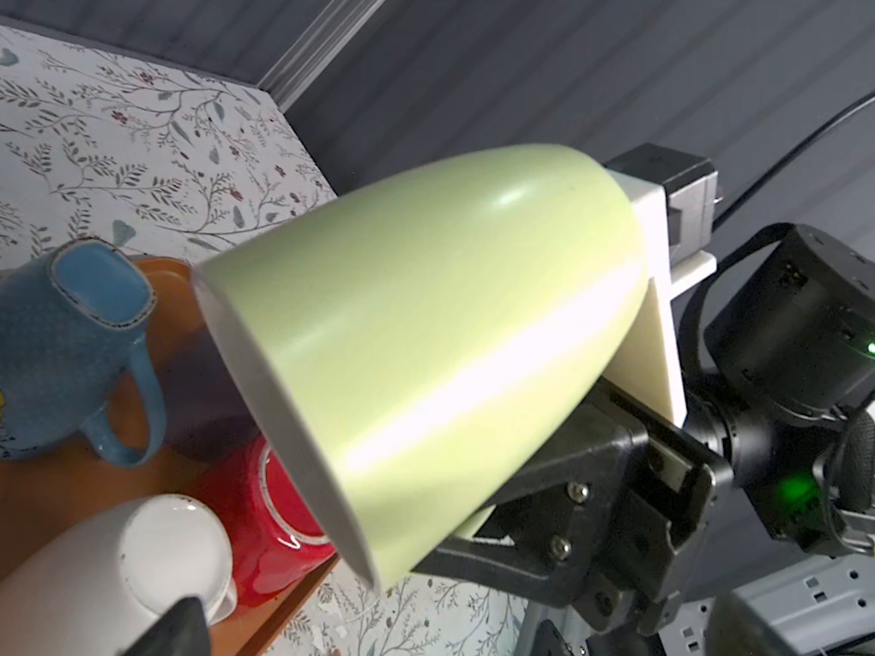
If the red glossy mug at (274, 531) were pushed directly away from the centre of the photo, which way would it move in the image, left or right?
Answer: left
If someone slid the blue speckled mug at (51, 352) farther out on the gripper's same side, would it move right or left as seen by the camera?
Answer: left
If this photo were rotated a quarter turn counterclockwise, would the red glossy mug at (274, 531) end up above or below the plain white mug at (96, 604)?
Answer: above
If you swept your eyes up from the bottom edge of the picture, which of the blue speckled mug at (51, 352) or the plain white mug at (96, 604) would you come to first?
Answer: the plain white mug
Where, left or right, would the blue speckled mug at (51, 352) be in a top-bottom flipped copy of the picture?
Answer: left
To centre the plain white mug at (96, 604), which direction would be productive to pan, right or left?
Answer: left
